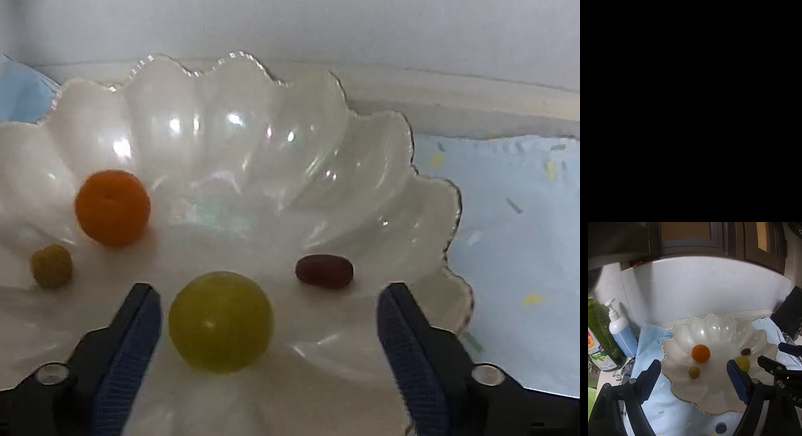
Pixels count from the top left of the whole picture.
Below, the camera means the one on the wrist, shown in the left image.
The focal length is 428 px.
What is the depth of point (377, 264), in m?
0.222
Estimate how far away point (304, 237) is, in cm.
25.6
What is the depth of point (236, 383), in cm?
19.3
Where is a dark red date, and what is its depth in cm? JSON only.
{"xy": [323, 271], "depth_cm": 22.7}
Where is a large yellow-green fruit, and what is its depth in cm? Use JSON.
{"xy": [220, 316], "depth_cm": 17.9}
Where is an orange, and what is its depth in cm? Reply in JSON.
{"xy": [113, 209], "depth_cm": 23.7}
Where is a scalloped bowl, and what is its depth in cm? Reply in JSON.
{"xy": [430, 197], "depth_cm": 20.8}
